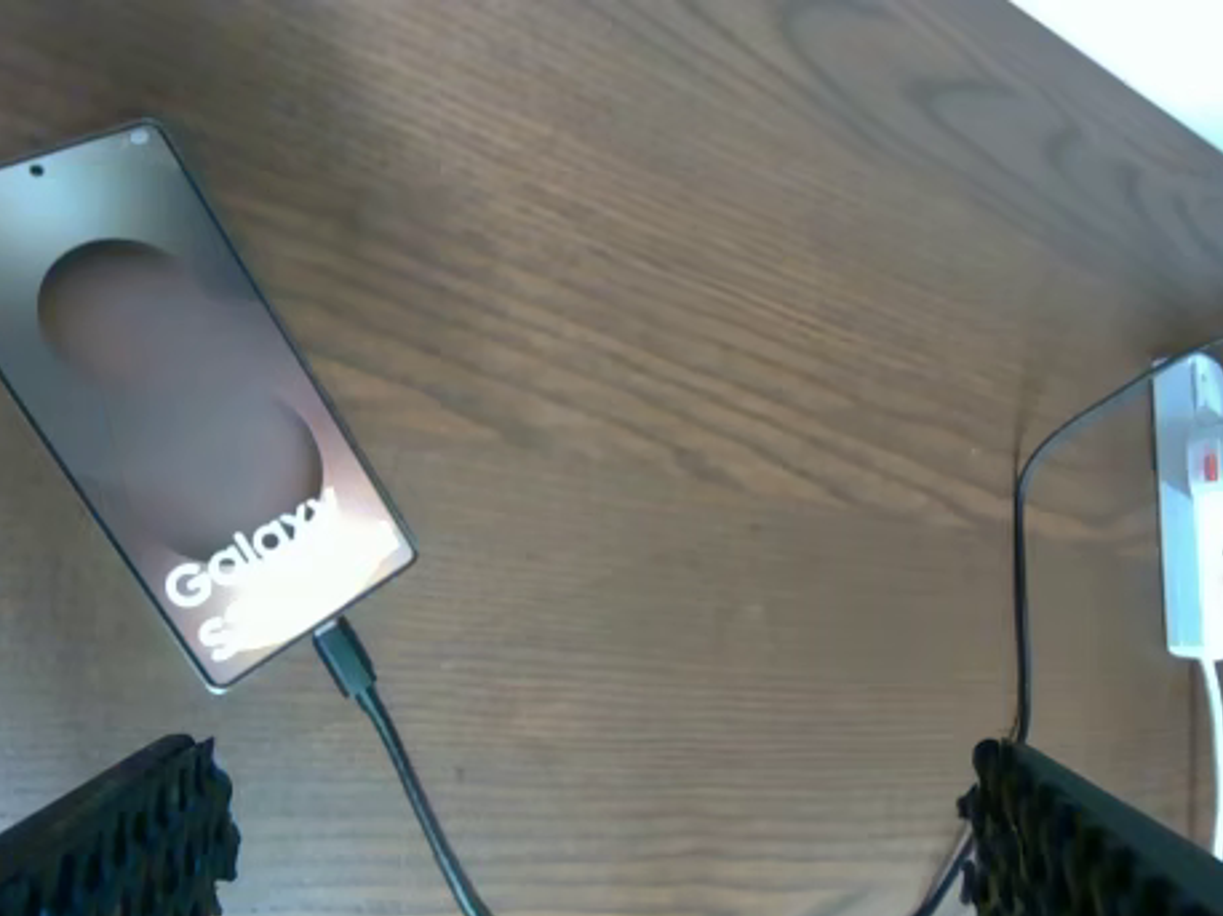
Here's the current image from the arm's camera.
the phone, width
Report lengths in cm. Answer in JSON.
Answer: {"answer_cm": 7.5}
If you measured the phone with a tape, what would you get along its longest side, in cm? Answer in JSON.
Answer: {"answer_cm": 16.1}
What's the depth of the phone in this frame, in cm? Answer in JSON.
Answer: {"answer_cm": 25.1}
